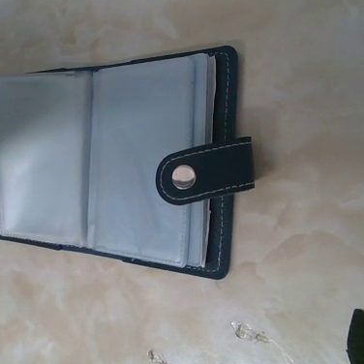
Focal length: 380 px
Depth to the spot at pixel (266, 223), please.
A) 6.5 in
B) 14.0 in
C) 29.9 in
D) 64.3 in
A
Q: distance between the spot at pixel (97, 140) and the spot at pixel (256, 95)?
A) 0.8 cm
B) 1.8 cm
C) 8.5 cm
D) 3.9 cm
C
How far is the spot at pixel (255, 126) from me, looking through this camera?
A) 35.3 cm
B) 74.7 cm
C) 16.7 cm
C
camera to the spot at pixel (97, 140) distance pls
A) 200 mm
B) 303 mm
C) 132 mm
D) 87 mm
A
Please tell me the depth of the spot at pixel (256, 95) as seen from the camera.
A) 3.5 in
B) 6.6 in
B
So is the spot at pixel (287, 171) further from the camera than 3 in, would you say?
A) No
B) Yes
B
